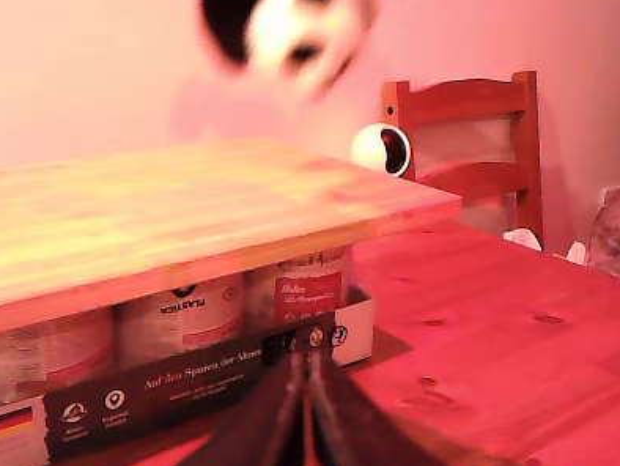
the whole chair at 466,140 camera range	134.5 centimetres
the table at 553,351 distance from lens	63.5 centimetres
depth at point 84,96	77.5 centimetres
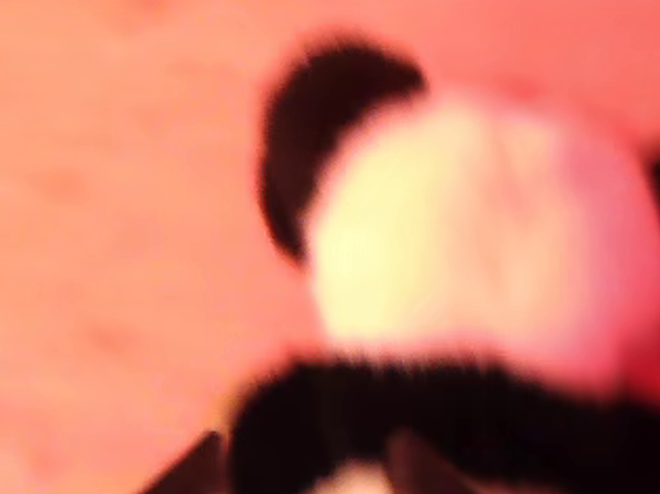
the stuffed panda toy at 491,237 camera range	19.8 centimetres
point 195,467 distance from lens	11.6 centimetres
depth at point 149,59	33.7 centimetres
